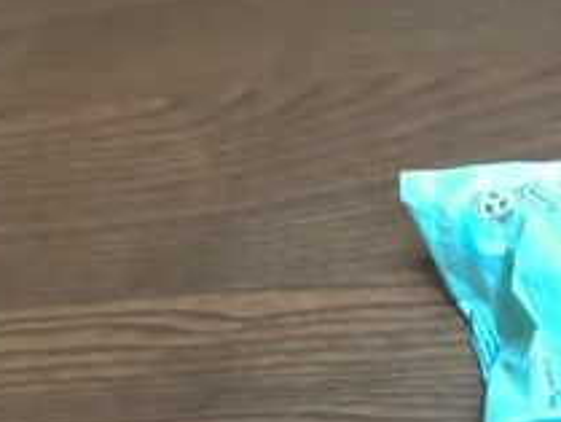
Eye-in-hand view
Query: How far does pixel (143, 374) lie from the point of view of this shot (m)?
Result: Depth: 0.290 m.
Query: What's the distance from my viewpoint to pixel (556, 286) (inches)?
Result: About 9.9 in from the camera.
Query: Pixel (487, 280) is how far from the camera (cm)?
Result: 27.5 cm or so.
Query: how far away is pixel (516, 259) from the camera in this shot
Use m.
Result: About 0.262 m.
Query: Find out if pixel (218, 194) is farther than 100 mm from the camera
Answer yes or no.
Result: yes
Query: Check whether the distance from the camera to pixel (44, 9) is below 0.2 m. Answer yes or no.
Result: no
